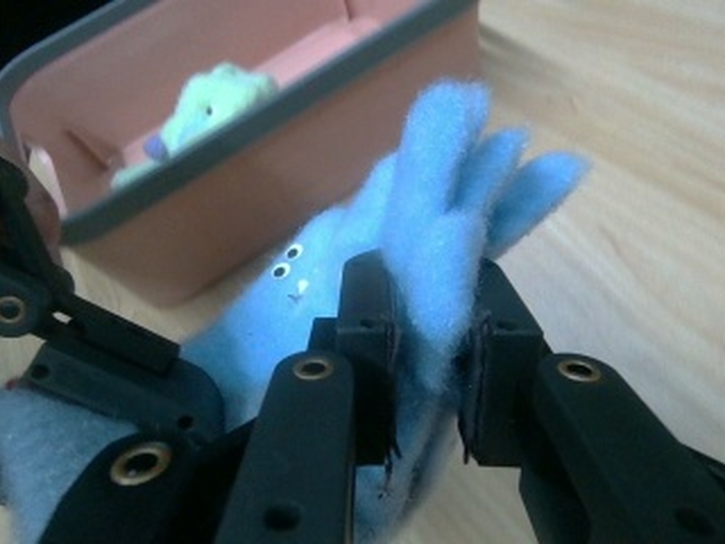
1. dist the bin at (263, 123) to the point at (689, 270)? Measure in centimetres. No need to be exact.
20 centimetres
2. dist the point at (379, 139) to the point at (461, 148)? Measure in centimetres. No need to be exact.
20 centimetres
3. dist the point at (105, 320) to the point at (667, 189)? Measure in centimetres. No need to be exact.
26 centimetres
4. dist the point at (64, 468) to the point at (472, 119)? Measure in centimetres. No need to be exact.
9 centimetres
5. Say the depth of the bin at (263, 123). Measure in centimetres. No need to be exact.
22 centimetres
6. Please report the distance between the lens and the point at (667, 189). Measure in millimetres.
245 millimetres
